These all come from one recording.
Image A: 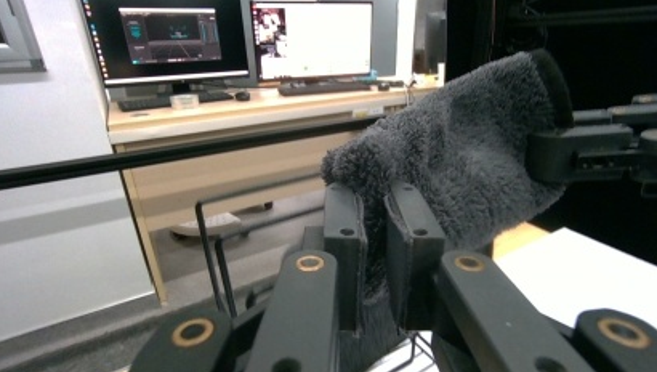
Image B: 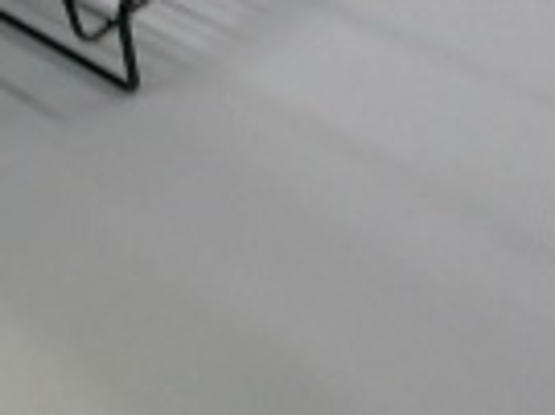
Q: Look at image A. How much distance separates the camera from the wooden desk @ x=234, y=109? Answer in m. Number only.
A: 1.34
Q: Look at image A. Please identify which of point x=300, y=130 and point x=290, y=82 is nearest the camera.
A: point x=300, y=130
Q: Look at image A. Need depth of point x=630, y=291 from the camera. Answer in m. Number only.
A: 0.51
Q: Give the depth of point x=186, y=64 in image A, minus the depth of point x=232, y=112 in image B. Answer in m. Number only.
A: 1.22
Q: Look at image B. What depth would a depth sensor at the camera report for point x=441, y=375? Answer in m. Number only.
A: 0.25
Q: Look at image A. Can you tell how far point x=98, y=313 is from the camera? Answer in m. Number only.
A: 1.28
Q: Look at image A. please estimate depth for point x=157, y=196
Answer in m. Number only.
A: 1.30
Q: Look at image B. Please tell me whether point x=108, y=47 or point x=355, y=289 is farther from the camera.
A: point x=108, y=47
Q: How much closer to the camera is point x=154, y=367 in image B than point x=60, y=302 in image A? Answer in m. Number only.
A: 0.96
